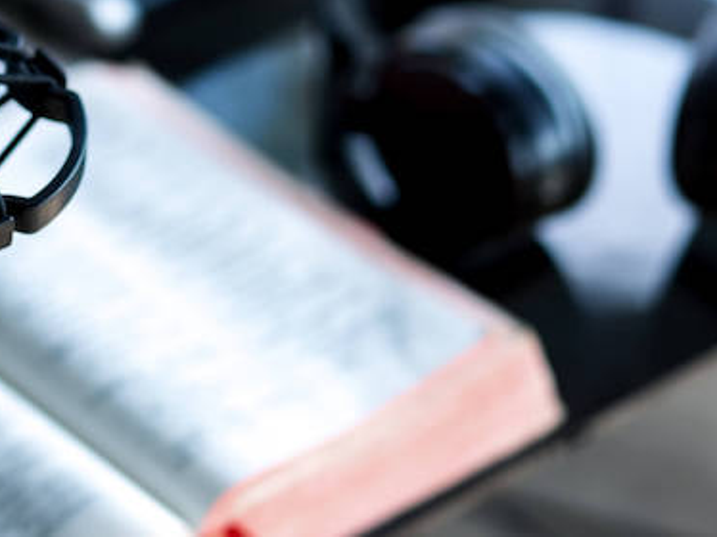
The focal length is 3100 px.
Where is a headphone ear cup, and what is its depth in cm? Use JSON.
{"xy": [464, 133], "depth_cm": 108.3}
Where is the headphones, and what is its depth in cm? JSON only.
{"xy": [516, 110], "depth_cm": 106.9}
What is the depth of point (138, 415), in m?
0.974
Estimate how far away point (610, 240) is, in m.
1.157
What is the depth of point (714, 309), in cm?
113.0
